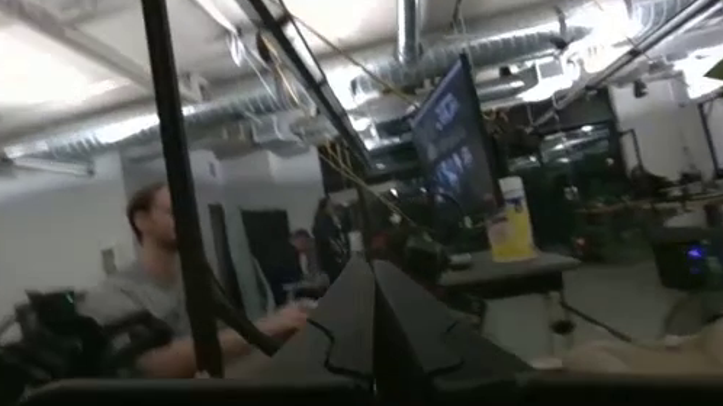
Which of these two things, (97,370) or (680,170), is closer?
(97,370)

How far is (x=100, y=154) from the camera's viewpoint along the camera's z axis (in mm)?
5055

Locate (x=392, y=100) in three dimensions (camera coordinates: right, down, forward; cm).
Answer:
(31.7, -107.7, 498.5)

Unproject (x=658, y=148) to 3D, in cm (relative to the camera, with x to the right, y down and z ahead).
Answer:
(294.3, -54.2, 488.1)

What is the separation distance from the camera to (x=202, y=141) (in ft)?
16.892

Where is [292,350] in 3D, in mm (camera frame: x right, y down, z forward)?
(-10, 20, 64)

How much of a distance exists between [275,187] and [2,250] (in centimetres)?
287.0

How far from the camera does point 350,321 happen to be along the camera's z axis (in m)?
0.074

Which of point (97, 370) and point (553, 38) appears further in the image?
point (553, 38)

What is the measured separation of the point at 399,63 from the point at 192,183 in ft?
12.868

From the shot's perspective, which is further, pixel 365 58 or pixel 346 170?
pixel 346 170

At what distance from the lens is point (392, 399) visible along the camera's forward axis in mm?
83

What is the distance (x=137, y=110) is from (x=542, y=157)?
424.0 centimetres

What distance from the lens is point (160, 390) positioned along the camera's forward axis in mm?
34

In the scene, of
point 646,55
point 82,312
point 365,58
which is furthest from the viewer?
point 646,55

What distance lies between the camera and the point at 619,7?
14.239 ft

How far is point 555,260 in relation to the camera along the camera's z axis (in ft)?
3.814

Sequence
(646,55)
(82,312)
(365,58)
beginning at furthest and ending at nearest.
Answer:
(646,55)
(365,58)
(82,312)

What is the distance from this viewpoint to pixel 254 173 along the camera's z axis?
522.3 cm

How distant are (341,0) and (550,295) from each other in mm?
3070

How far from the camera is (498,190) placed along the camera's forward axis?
3.764 feet

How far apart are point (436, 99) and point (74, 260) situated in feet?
15.744

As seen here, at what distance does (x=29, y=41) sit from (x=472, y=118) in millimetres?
3566
